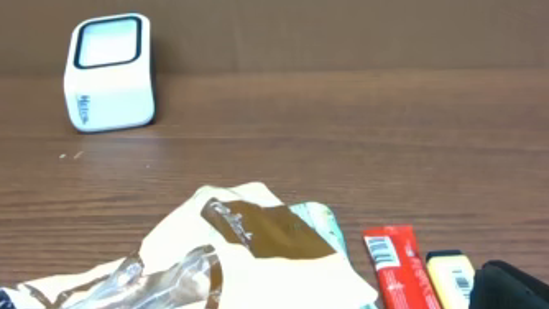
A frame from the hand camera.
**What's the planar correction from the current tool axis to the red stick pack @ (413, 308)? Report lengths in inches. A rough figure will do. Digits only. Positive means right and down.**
[4, 6]

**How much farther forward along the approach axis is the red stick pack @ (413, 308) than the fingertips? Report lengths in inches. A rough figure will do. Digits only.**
6

